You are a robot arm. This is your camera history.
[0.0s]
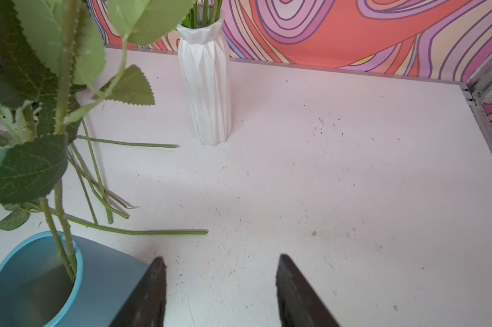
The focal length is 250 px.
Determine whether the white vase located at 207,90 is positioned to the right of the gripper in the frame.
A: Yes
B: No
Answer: B
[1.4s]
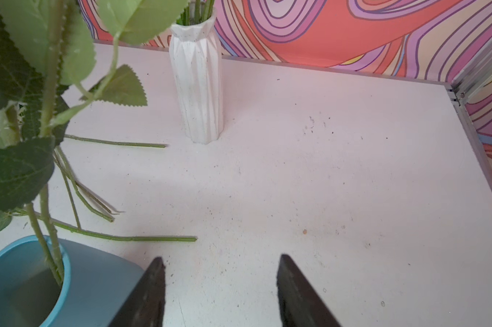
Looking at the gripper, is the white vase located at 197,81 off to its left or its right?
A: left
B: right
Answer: A
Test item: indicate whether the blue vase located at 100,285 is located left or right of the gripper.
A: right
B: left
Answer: B
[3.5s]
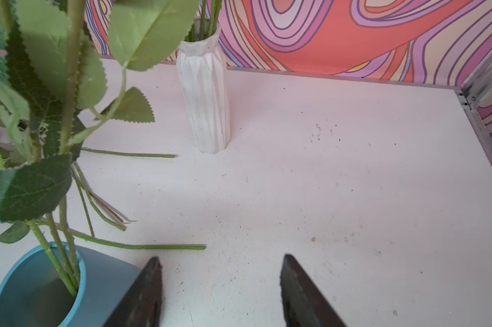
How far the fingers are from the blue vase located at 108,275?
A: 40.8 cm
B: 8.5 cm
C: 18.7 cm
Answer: C
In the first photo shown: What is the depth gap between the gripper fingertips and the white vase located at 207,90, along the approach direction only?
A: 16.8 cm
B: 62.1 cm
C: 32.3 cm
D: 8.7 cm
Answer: C
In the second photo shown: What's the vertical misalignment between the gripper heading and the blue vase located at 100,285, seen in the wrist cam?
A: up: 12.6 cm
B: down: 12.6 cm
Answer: B
